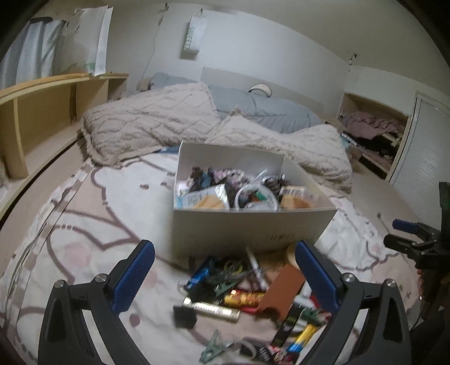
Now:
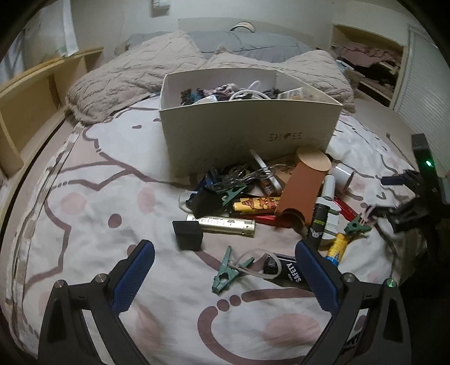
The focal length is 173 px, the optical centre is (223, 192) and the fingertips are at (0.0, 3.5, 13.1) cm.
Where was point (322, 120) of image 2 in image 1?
[316, 223]
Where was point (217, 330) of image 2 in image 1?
out of view
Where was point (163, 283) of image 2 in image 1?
[161, 350]
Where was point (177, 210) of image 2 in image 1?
[176, 292]
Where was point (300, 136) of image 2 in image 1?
[293, 236]
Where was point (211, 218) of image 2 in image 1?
[204, 304]
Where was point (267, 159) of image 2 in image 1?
[259, 252]
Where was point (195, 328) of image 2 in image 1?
out of view
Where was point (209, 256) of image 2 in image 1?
[199, 334]
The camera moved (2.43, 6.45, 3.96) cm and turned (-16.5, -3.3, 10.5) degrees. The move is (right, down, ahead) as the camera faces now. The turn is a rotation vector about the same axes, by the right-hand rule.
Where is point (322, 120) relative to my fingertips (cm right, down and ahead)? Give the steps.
Match in image 1: (316, 223)
Lens distortion: too large to triangulate
Depth ≈ 24.3 cm
Right of the camera ≈ 17.1 cm
Down from the camera ≈ -12.5 cm
From the fingertips = (right, down, depth) − fingertips = (17.1, -12.5, 24.3) − (0.0, 3.5, 13.1) = (17.1, -16.0, 11.2) cm
Would closing now pinch that exact spot? no
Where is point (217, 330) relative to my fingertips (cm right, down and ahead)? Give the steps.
Match in image 1: out of view, so can't triangulate
Depth ≈ 11.9 cm
Right of the camera ≈ -0.5 cm
Down from the camera ≈ 12.3 cm
From the fingertips = (right, down, depth) − fingertips = (-0.5, 12.3, 11.9) − (0.0, 3.5, 13.1) = (-0.5, 8.8, -1.2) cm
Would closing now pinch that exact spot? no
